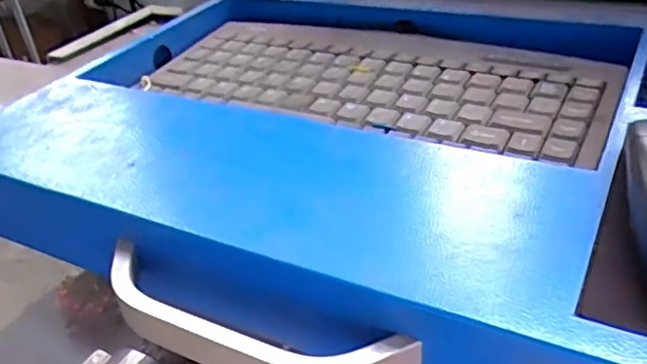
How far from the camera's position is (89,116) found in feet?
1.07

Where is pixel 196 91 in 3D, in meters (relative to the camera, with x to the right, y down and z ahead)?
(-0.082, -0.059, 0.394)

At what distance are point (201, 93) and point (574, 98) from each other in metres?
0.22

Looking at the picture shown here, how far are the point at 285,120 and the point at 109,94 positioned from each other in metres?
0.11

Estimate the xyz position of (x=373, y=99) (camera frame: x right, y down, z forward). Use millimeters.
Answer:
(29, -48, 359)

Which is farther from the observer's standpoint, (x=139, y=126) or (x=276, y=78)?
(x=276, y=78)

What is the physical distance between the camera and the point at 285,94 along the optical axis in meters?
0.38

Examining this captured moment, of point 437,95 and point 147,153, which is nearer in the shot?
point 147,153

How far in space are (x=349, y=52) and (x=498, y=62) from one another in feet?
0.32

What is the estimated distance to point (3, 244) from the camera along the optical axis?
12.77 inches

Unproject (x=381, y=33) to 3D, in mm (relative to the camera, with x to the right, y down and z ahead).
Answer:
(41, -105, 434)

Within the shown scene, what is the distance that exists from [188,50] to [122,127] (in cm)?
15.4

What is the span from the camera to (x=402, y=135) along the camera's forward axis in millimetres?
323

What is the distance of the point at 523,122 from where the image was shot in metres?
0.32

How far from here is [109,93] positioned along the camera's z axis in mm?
354

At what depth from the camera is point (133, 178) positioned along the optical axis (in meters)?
0.27

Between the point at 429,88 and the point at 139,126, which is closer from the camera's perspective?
the point at 139,126

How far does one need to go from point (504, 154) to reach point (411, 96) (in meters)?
0.08

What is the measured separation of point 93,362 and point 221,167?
0.37m

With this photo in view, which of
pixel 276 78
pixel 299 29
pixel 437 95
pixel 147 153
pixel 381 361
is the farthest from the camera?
pixel 299 29

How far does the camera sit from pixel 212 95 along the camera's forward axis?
39.0 centimetres

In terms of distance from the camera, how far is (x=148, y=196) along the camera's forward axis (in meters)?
0.26

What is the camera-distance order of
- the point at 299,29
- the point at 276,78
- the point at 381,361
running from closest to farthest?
the point at 381,361, the point at 276,78, the point at 299,29
